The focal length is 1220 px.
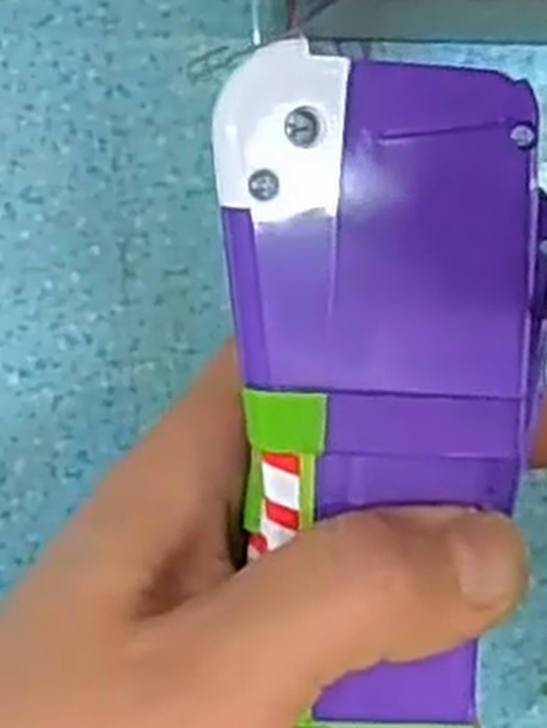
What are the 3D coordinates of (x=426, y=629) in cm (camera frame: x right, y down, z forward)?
(2.2, 3.9, 19.4)

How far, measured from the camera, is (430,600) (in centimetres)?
19.4

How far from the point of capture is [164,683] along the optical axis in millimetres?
190

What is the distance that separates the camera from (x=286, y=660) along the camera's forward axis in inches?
7.51

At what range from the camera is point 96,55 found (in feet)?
0.874

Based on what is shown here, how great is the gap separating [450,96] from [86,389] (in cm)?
12.0

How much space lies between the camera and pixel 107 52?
26.7cm

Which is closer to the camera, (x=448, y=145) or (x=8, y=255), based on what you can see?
(x=448, y=145)

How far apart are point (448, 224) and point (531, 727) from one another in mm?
148

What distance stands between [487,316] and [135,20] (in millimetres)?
113

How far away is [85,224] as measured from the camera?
0.897 feet

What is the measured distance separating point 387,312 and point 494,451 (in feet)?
0.096

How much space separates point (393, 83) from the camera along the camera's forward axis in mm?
195

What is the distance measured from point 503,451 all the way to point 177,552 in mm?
57

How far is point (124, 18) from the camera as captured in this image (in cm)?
26.6

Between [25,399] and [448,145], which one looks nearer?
[448,145]

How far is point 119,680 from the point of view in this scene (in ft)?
0.628

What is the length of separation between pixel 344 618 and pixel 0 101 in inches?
5.56

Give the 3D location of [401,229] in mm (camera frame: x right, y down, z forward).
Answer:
(21, -22, 200)

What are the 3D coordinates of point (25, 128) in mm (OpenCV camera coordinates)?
(-56, -53, 268)
